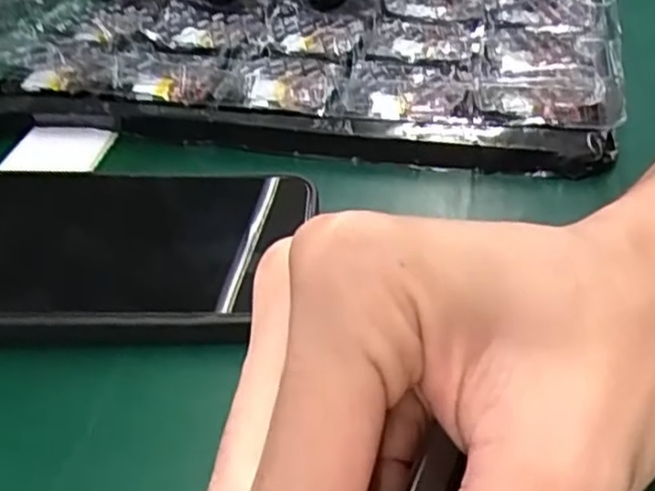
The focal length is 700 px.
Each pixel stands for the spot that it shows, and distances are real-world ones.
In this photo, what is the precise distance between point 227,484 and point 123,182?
168 mm

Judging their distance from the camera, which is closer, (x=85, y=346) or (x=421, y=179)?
(x=85, y=346)

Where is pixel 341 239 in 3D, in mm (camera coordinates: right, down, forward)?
(3, -1, 129)

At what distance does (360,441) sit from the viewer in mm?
122

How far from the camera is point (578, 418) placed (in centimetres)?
12.1

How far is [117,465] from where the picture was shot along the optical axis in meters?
0.196

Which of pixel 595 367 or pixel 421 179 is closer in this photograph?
pixel 595 367

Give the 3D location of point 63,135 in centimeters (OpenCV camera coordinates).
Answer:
(-11.9, -4.9, 33.6)

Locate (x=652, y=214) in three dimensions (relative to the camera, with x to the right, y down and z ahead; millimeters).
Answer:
(83, -8, 173)

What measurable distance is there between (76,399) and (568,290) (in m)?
0.148

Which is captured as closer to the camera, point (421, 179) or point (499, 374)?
point (499, 374)

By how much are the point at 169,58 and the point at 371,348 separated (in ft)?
0.887

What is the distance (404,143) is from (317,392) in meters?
0.186

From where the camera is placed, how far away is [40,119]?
0.335m

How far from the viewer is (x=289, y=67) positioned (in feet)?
1.107

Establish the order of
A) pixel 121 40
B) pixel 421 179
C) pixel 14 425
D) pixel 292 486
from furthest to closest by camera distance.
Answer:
pixel 121 40 → pixel 421 179 → pixel 14 425 → pixel 292 486

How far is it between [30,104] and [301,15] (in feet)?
0.460

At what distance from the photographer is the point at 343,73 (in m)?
0.332

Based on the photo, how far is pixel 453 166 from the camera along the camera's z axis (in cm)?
28.7

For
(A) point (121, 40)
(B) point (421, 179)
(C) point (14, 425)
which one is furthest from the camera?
(A) point (121, 40)

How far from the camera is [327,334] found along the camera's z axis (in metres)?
0.124

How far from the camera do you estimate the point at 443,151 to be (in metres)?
0.289
